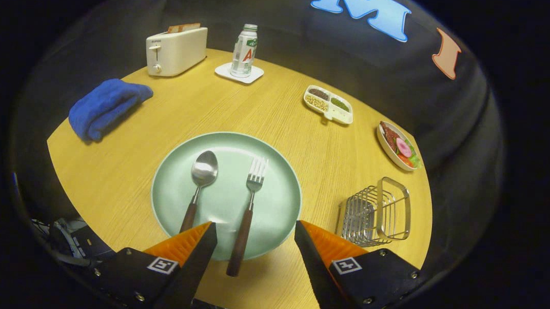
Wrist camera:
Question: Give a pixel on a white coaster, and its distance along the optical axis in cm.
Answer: (230,73), 42.0 cm

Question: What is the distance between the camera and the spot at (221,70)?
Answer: 42.5 cm

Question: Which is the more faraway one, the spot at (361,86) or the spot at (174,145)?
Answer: The spot at (361,86)

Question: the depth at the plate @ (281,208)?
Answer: 21.5 cm

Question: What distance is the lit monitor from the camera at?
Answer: I can't find the lit monitor in this picture.

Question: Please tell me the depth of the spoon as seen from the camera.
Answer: 20.3 cm

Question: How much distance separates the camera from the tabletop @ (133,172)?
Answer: 18.8 cm

